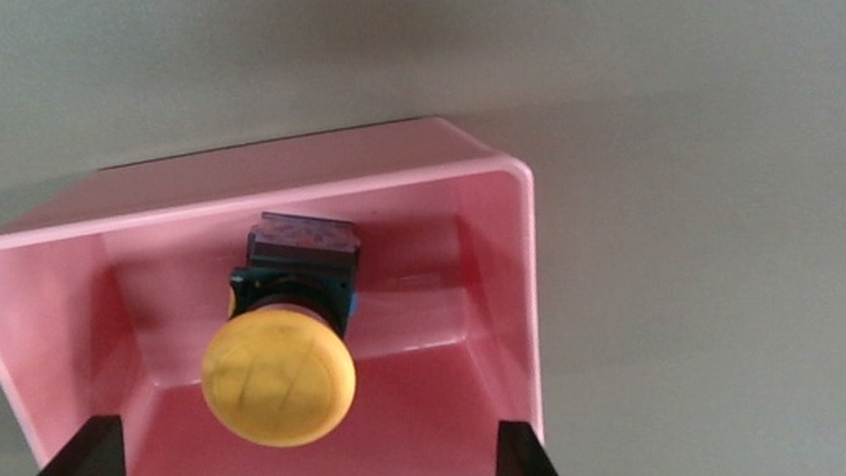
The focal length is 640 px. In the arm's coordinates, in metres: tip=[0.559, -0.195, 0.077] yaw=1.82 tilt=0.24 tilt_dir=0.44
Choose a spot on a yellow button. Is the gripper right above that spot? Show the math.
Yellow button: pixel (276, 365)
Going straight down, the gripper lands at: (316, 435)
Error right in the picture ≈ -0.010 m
Error up in the picture ≈ 0.023 m
Picture right, in the arm's axes = (cos(yaw), sin(yaw)) = (cos(1.82), sin(1.82)) = (-0.247, 0.969)
Picture up, in the arm's axes = (-sin(yaw), cos(yaw)) = (-0.969, -0.247)
Move = error right · picture right + error up · picture up = -0.010 · (-0.247, 0.969) + 0.023 · (-0.969, -0.247) = (-0.020, -0.015) m
New position = tip + move = (0.559, -0.195) + (-0.020, -0.015) = (0.539, -0.210) m
Length of the move = √((-0.020)² + (-0.015)²) = 0.025 m
Lined up (within 0.02 m)? 0.025 ≥ 0.02, so no
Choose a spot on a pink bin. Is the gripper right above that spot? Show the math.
Pink bin: pixel (94, 299)
Going straight down, the gripper lands at: (316, 435)
Error right in the picture ≈ -0.075 m
Error up in the picture ≈ 0.009 m
Picture right, in the arm's axes = (cos(yaw), sin(yaw)) = (cos(1.82), sin(1.82)) = (-0.247, 0.969)
Picture up, in the arm's axes = (-sin(yaw), cos(yaw)) = (-0.969, -0.247)
Move = error right · picture right + error up · picture up = -0.075 · (-0.247, 0.969) + 0.009 · (-0.969, -0.247) = (0.010, -0.075) m
New position = tip + move = (0.559, -0.195) + (0.010, -0.075) = (0.569, -0.270) m
Length of the move = √(0.010² + (-0.075)²) = 0.076 m
Lined up (within 0.02 m)? 0.076 ≥ 0.02, so no
